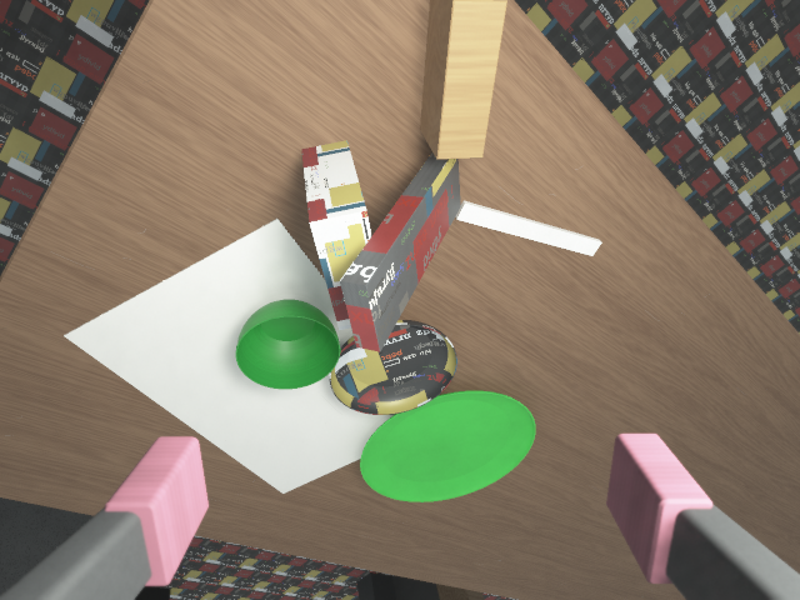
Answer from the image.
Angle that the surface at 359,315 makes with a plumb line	57°
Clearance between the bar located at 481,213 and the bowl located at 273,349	15 centimetres
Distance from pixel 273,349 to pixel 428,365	18 centimetres
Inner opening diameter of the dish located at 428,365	14 centimetres
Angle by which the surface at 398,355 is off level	0°
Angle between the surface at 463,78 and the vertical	90°
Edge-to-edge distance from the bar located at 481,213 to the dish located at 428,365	11 centimetres
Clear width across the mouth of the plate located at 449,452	23 centimetres
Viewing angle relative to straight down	41°
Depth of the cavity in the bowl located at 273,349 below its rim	5 centimetres
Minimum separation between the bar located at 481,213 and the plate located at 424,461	20 centimetres
